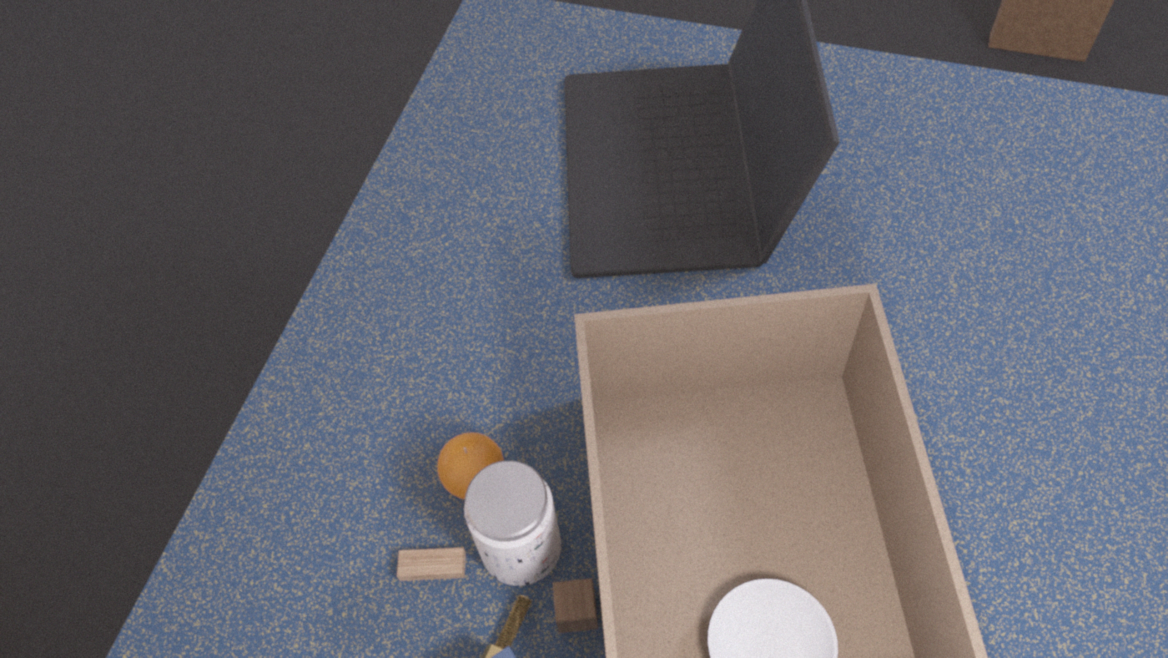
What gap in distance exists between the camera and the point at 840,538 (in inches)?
39.98

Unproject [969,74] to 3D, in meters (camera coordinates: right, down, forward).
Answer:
(0.531, -0.350, 1.363)

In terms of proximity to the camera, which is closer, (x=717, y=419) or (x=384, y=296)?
(x=717, y=419)

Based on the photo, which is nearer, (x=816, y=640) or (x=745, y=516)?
(x=816, y=640)

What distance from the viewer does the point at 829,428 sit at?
1083 mm

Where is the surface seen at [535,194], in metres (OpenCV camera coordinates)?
(-0.064, -0.176, 1.292)

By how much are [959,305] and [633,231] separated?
396 millimetres

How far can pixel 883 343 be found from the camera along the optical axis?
94.4 centimetres

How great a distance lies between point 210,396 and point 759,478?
1.44 meters

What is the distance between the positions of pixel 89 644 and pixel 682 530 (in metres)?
1.35

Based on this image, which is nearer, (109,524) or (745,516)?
(745,516)

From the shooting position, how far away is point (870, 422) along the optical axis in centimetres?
101.8

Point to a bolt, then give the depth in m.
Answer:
(510,627), 0.970 m

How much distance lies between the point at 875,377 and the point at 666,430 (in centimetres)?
23.6

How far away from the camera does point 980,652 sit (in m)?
0.79

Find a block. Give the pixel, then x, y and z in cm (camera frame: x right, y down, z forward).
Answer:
(431, 564), at (-15.6, 24.0, 101.2)

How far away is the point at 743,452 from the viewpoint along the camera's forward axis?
107.4 cm

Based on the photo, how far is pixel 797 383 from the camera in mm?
1115

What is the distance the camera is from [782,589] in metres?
0.96
